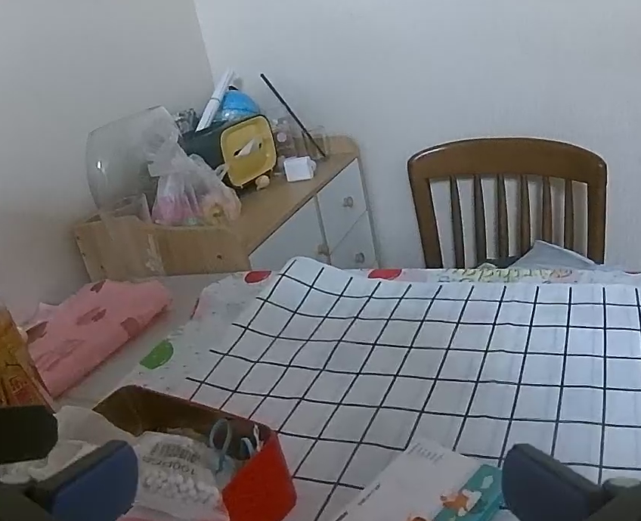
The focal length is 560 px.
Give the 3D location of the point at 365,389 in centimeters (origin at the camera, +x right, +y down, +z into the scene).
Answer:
(4.2, 12.1, 51.8)

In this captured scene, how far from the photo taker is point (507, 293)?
0.62 m

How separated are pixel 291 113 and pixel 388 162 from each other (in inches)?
10.53

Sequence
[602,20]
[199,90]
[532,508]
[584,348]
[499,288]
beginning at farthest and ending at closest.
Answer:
[199,90], [602,20], [499,288], [584,348], [532,508]

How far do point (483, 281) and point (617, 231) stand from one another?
0.77m

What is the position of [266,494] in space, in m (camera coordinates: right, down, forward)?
(-0.038, 0.164, 0.371)

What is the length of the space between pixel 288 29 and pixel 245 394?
1044 mm

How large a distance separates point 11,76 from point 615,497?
3.430 feet

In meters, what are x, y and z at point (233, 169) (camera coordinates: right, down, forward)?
(-0.178, -0.189, 1.139)

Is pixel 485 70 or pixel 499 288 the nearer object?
pixel 499 288

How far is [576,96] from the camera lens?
1140 mm

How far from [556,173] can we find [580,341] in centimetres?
69.4

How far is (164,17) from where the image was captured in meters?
1.25

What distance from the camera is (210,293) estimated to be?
2.487ft

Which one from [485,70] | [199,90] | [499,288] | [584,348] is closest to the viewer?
[584,348]

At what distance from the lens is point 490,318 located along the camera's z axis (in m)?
0.58

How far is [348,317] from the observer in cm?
64.7

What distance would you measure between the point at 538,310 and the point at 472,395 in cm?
15.6

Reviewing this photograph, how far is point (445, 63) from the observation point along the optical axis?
1.22 m

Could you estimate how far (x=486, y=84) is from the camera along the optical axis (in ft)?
3.96

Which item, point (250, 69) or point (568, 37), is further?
point (250, 69)

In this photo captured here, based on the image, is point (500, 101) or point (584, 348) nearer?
point (584, 348)

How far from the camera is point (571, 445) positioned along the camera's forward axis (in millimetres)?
389
